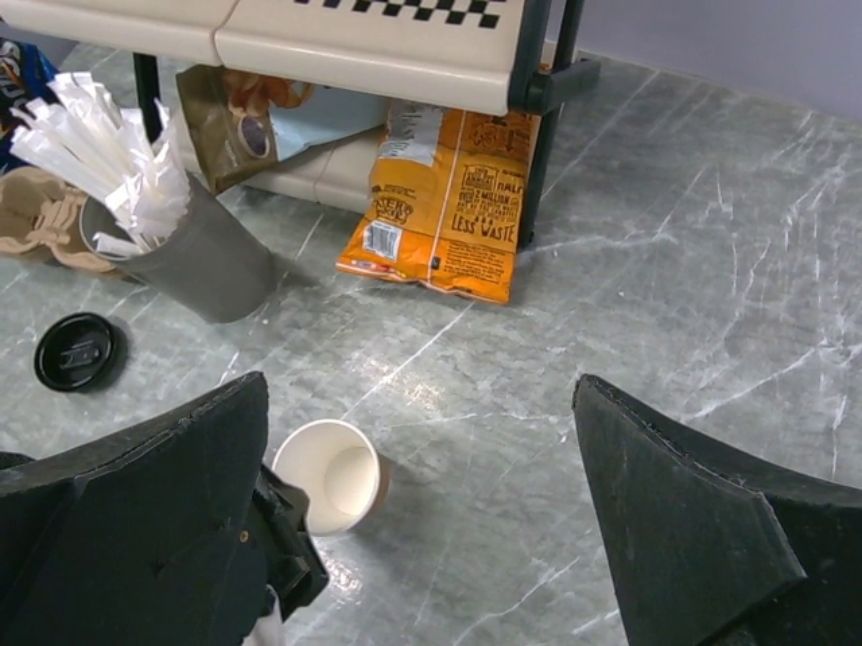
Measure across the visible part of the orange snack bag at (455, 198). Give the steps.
Actual span ≈ 14.6 cm
Endpoints: (372, 184), (520, 210)
Span in the image = √((520 - 372)² + (210 - 184)²) = 150 px
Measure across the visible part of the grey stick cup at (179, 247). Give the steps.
Actual span ≈ 9.8 cm
Endpoints: (154, 286), (213, 196)
Span in the image = √((213 - 154)² + (286 - 196)²) = 108 px
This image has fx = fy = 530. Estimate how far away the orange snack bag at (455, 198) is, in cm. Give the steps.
Depth = focal length × actual span / span in the image = 530 × 14.6 / 150 = 51.6 cm
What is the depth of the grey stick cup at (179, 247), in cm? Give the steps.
Depth = focal length × actual span / span in the image = 530 × 9.8 / 108 = 48.1 cm
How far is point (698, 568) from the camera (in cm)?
7.9
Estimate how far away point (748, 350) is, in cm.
48.3
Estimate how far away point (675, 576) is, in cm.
8.7
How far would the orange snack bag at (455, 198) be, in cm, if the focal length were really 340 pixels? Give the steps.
Depth = focal length × actual span / span in the image = 340 × 14.6 / 150 = 33.1 cm
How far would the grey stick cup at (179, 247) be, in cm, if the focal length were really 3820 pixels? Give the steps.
Depth = focal length × actual span / span in the image = 3820 × 9.8 / 108 = 346.6 cm
